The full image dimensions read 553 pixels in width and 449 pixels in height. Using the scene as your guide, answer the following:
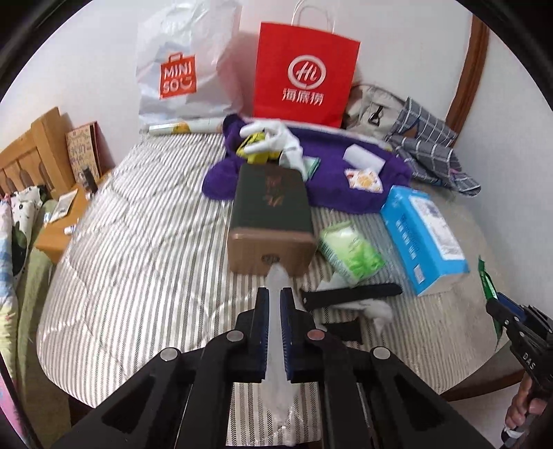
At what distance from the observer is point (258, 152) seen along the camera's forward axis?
0.990 feet

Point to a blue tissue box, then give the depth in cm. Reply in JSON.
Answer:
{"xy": [422, 238], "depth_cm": 22.1}

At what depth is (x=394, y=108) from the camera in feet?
1.354

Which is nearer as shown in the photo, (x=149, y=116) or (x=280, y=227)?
(x=280, y=227)

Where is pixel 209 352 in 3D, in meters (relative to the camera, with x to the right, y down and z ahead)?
(-0.022, 0.039, 0.064)

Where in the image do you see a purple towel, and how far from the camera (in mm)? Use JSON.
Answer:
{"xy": [331, 172], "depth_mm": 360}

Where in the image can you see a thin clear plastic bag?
(278, 345)

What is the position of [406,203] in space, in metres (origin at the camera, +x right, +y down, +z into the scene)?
(0.189, -0.052, 0.255)

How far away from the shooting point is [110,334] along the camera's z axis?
0.517 feet

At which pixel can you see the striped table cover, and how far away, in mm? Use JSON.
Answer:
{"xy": [138, 242], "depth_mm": 233}

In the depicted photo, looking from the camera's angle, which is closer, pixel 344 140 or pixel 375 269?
pixel 375 269

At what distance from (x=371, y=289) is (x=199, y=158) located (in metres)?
0.354

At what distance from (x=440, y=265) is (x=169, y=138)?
0.542 m

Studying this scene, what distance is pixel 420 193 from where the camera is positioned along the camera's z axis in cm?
28.3

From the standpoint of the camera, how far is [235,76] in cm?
38.3

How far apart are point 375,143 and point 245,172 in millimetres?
380

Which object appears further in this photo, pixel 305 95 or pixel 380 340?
pixel 305 95

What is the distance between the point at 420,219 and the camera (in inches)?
9.33

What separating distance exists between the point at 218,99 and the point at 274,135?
200 mm

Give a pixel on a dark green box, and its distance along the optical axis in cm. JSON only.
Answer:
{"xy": [270, 207], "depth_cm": 20.2}

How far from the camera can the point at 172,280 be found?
0.688ft

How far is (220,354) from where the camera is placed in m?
0.064

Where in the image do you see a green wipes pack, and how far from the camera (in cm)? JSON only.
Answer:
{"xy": [349, 252], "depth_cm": 22.7}
